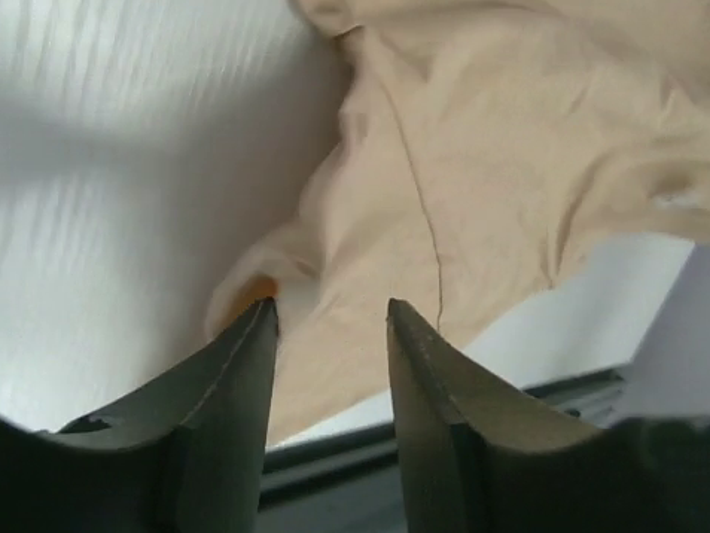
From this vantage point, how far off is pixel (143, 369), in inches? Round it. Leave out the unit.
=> 8
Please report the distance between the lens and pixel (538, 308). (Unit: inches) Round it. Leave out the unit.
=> 18
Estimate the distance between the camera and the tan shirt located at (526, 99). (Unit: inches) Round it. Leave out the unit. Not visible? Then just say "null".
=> 10
